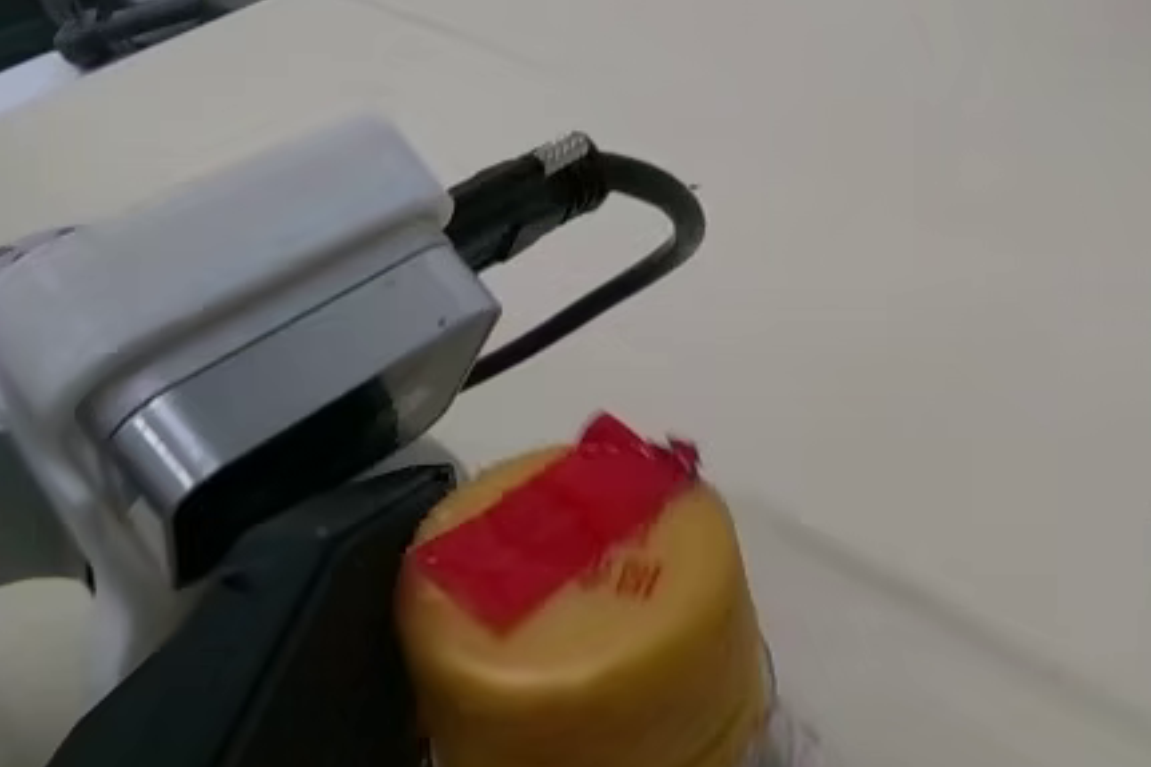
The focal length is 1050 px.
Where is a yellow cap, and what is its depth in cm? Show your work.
Position in the image: (594, 722)
Edge pixels: (426, 727), (758, 637)
Apparent span = sqrt((758 - 426)^2 + (727 - 637)^2) = 344 px
Real span: about 2.9 cm
Depth = focal length * real span / apparent span = 1050 * 2.9 / 344 = 8.9 cm
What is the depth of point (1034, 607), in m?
0.262
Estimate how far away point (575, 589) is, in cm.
8.5
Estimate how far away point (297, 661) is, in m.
0.069
